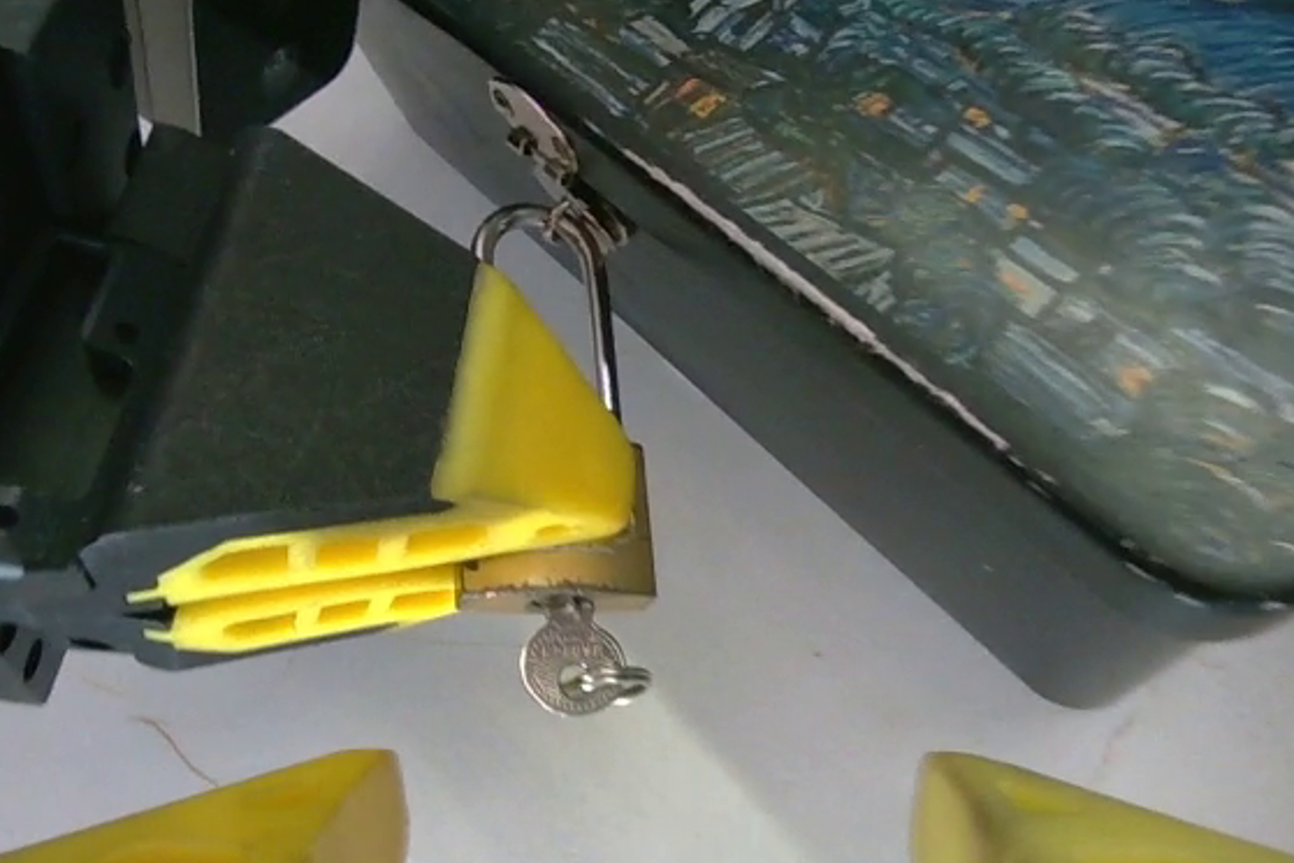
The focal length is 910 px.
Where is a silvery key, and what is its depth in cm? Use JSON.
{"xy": [573, 664], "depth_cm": 13.1}
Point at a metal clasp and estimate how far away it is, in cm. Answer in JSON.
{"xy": [529, 135], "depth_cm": 14.9}
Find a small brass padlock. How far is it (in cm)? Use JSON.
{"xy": [599, 555], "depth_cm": 14.2}
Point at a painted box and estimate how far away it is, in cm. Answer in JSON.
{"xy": [1002, 170], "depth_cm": 11.3}
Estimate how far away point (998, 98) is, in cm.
11.7
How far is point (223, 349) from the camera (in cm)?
10.2
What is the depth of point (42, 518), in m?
0.094
